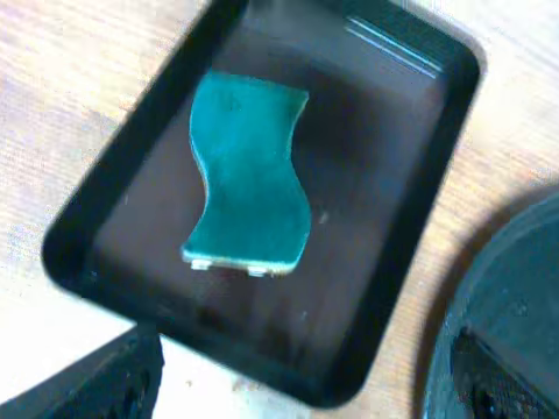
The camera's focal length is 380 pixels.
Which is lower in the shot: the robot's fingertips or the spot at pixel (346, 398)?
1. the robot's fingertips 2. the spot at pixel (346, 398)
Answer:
2. the spot at pixel (346, 398)
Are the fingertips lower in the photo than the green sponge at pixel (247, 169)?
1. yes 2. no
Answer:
1. yes
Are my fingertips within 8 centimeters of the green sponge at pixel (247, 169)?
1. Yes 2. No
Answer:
2. No
